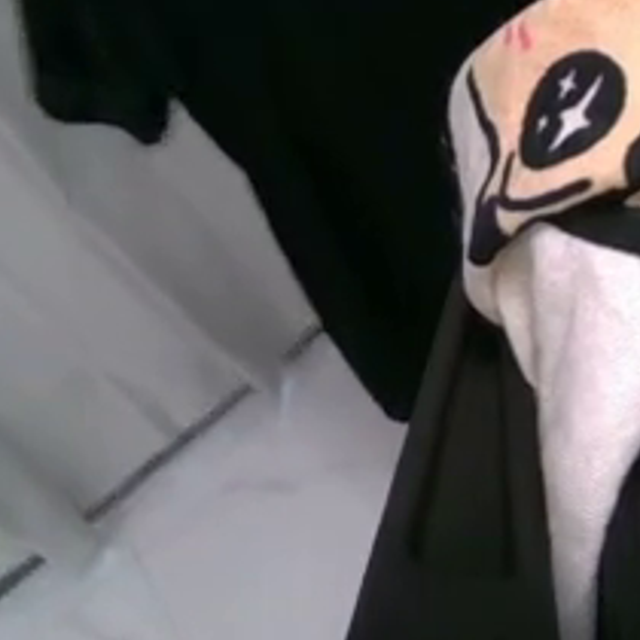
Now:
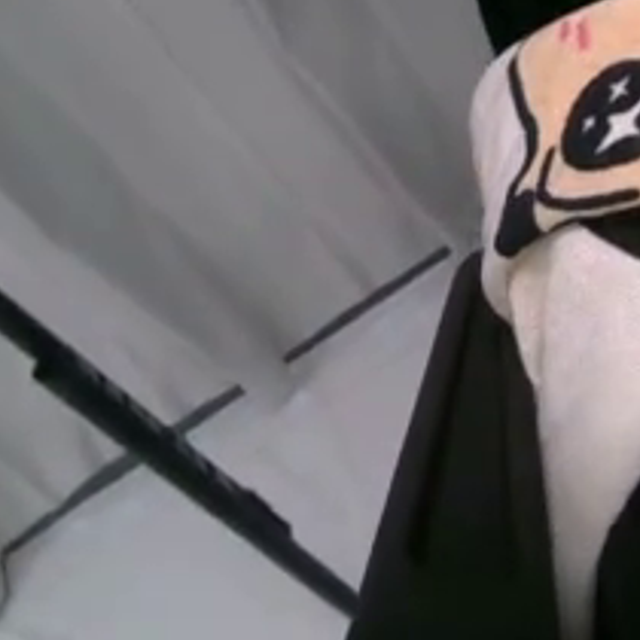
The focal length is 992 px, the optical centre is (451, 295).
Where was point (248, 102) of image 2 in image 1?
[31, 261]
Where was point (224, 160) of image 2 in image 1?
[8, 321]
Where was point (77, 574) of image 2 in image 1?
out of view
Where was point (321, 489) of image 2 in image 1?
out of view
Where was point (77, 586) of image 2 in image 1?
out of view
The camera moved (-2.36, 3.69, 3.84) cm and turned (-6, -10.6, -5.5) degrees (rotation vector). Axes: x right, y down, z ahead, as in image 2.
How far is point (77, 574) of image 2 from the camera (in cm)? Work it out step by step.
In image 1: out of view, so can't triangulate
Estimated depth ≈ 154.9 cm
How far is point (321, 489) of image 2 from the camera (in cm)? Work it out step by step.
In image 1: out of view, so can't triangulate
Estimated depth ≈ 146.8 cm
